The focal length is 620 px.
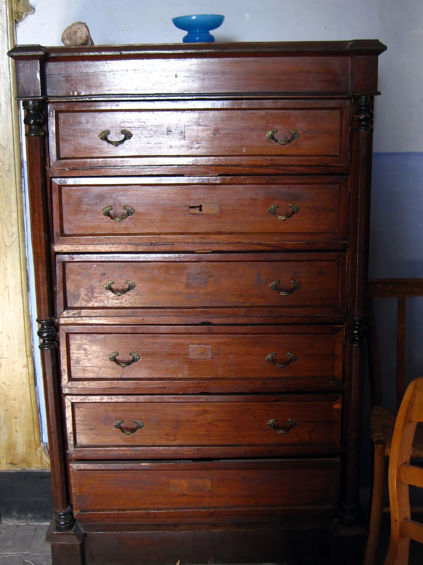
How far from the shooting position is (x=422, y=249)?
2762mm

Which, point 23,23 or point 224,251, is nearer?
point 224,251

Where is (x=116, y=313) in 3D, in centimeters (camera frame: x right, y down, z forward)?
(-34, 11, 220)

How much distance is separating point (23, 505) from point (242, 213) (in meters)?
1.78

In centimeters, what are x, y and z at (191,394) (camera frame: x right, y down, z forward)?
(-7, 41, 224)

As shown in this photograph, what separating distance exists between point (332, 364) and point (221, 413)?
44 cm

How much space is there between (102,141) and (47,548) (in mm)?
1749

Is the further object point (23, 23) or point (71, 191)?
point (23, 23)

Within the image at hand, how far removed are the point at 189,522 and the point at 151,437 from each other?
0.37m

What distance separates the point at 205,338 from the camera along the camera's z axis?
221 centimetres

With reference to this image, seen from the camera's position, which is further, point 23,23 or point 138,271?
point 23,23

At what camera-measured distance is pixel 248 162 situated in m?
2.12

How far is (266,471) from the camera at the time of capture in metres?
2.27

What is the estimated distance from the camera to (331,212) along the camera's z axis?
215 centimetres

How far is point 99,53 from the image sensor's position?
2069mm

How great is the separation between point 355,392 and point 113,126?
1.25 meters

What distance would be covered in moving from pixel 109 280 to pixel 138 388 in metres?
0.40

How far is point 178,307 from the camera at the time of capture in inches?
86.6

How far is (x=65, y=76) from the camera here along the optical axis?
211 cm

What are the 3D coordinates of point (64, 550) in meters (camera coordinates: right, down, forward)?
(-0.55, 1.00, 2.27)

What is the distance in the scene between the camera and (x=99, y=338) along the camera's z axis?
7.29 ft
